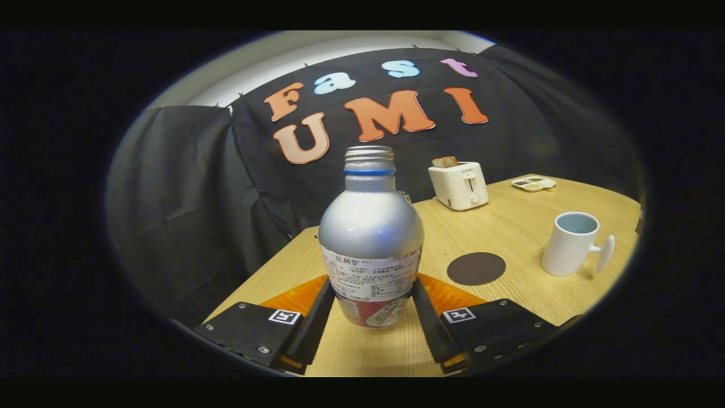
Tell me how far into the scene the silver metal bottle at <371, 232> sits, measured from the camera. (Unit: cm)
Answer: It's 9.1 cm away.
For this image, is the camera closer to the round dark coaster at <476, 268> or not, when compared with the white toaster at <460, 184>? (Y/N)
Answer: Y
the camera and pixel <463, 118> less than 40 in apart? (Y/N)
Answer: Y
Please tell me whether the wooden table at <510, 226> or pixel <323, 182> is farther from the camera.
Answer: That would be pixel <323, 182>.
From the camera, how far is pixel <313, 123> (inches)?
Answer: About 28.1 in from the camera.
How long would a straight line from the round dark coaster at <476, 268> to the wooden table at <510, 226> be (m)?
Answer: About 0.155 m apart.
